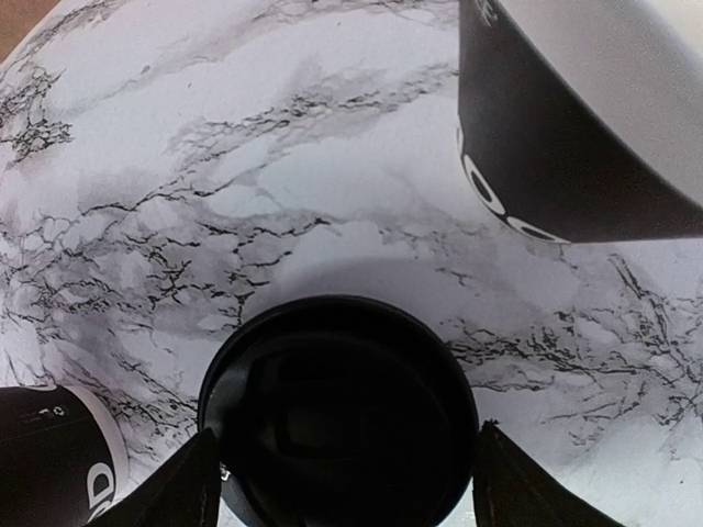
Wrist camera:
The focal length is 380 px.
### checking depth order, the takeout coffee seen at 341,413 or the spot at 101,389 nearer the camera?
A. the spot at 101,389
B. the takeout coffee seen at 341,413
B.

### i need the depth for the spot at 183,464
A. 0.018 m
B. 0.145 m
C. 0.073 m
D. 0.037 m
C.

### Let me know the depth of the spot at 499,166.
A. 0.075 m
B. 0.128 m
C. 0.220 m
A.

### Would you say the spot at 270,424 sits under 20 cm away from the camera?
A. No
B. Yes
B.

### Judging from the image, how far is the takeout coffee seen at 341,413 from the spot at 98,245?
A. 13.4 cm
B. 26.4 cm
A.

